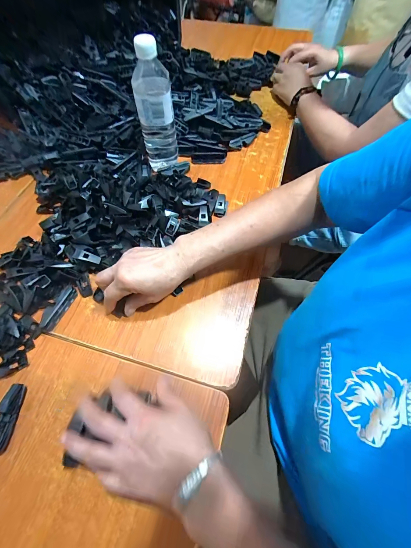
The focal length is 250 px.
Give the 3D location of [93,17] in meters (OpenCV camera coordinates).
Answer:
(-0.326, -0.750, 0.728)

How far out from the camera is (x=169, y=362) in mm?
346

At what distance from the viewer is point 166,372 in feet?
1.114

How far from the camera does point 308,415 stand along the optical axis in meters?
0.256

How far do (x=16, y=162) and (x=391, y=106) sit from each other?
0.731 m

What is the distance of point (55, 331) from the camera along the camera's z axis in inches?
14.58

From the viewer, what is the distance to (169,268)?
325 mm

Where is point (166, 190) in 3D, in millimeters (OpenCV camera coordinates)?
(-74, -159, 472)

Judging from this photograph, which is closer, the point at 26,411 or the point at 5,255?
the point at 26,411

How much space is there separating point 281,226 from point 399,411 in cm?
23.0

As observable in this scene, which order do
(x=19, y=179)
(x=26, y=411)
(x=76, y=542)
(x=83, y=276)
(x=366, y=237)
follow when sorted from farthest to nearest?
1. (x=19, y=179)
2. (x=83, y=276)
3. (x=26, y=411)
4. (x=76, y=542)
5. (x=366, y=237)

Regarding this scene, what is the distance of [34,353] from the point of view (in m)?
0.353

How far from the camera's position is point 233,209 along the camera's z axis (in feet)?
1.616

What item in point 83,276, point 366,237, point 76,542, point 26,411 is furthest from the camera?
point 83,276

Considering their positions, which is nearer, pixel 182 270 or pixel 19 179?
pixel 182 270

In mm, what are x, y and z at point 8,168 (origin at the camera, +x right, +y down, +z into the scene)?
(-422, -227, 534)

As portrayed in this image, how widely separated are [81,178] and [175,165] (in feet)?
0.629

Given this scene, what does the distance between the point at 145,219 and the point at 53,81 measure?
48.6cm

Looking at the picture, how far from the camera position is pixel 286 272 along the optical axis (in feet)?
2.949

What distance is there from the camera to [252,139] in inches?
22.78

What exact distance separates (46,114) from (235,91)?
478 millimetres

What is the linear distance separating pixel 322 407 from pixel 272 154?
524 mm

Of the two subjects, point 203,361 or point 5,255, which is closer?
point 203,361
